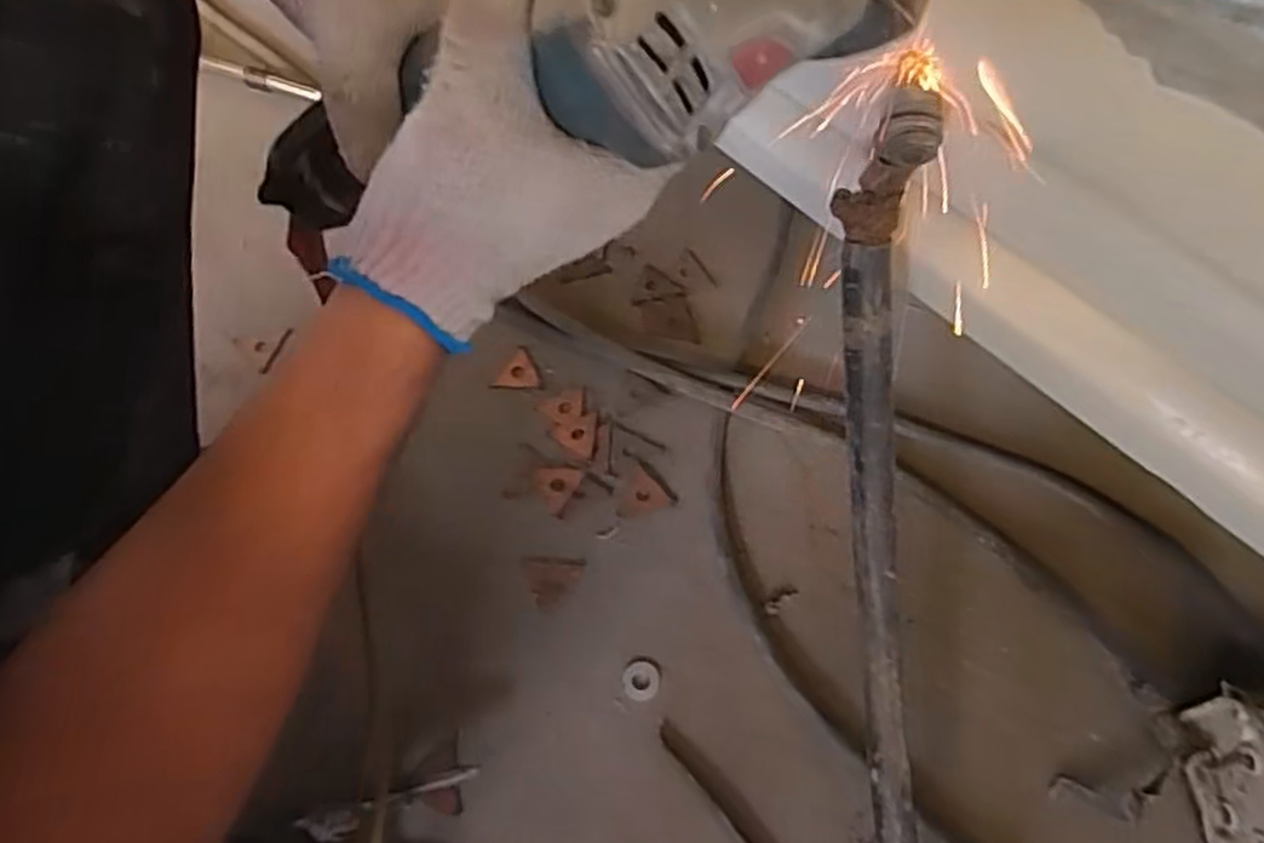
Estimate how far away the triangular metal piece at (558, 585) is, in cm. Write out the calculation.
Endpoints: (524, 570), (585, 570)
Real size ≈ 4.2 cm
Size in the image = 585 - 524 = 61 px
Focal length ≈ 860 px
Depth = focal length · real size / size in the image = 860 · 4.2 / 61 = 59.2 cm
